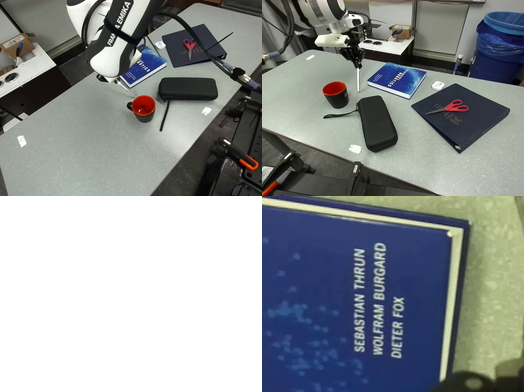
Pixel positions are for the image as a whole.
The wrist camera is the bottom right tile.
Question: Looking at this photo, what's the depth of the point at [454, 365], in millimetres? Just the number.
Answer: 284

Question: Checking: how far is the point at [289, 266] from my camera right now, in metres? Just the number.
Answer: 0.242

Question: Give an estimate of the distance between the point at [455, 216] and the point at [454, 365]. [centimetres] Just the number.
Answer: 9.4

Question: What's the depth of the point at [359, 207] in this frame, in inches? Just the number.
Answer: 10.0

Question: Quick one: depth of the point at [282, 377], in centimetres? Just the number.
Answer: 27.7

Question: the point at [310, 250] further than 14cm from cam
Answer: yes

